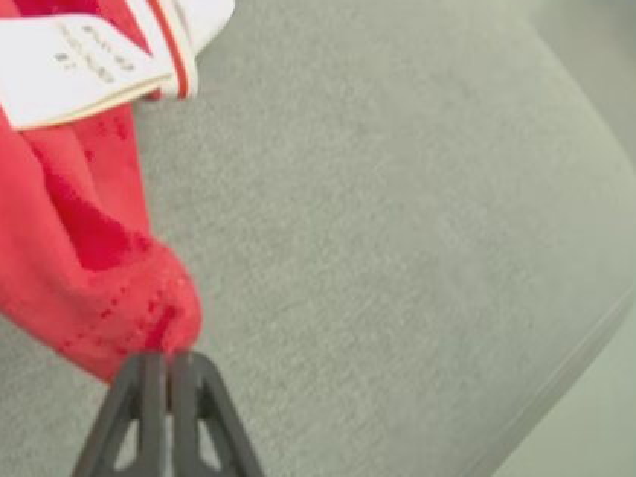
Q: Pixel column 398, row 12 or pixel column 472, row 290, farther from camera? Answer in a sentence.
A: That would be pixel column 398, row 12.
Q: If I'm looking through this camera, how far away is pixel column 626, row 451 (centimeters)? Tell me briefly.
A: 110 centimeters, roughly.
Q: From where this photo was taken, how far away is pixel column 362, row 332 (centimeters)? Answer in a sentence.
A: It's 32 centimeters away.
Q: In the actual world, pixel column 366, row 107 is how far from pixel column 250, row 317 (centimeters)? Answer in a sentence.
A: It comes to 17 centimeters.
Q: What distance separates pixel column 586, row 418 from the camera (centimeters)? Answer in a sentence.
A: Its depth is about 108 centimeters.
